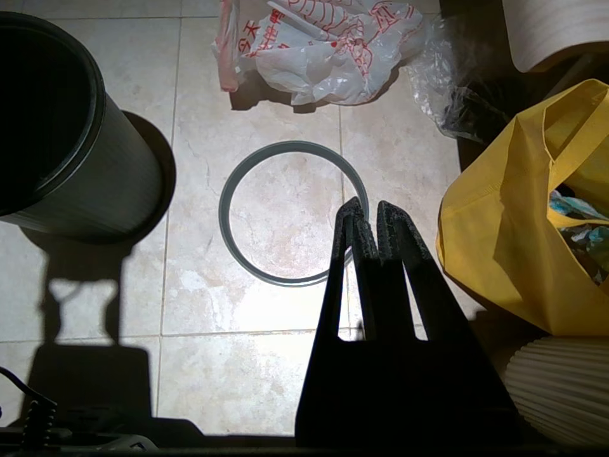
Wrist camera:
**So how far away from us is pixel (153, 187) in this picture?
[A] 102.0 centimetres
[B] 69.7 centimetres
[C] 149.4 centimetres**
B

**Depth of pixel (292, 169) from the viewer?
[A] 10.6 centimetres
[B] 38.6 centimetres
[C] 73.6 centimetres
[D] 20.3 centimetres**
C

**How far does the camera sit from pixel (287, 84)?
[A] 133.4 centimetres
[B] 68.0 centimetres**
B

**Who's closer to the camera, pixel (573, 94) or pixel (471, 98)?
[A] pixel (471, 98)
[B] pixel (573, 94)**
B

**Work out how far pixel (153, 187) is from pixel (471, 98).
[A] 56.0 centimetres
[B] 201.9 centimetres
[C] 106.3 centimetres**
A

**Judging by depth only, is pixel (595, 236) nearer to the viewer than pixel (149, 331)?
[A] Yes
[B] No**
A

